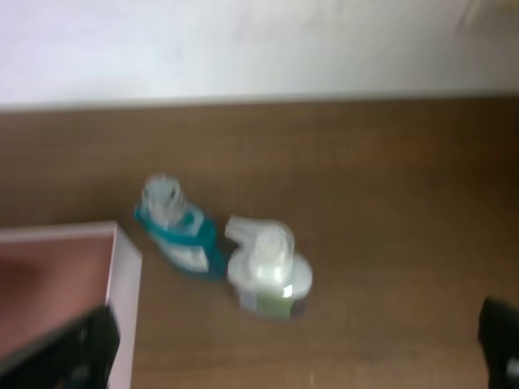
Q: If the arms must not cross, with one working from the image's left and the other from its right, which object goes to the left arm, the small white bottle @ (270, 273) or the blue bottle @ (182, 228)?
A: the blue bottle
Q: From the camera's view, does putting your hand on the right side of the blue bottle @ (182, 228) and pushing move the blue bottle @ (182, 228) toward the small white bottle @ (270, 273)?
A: no
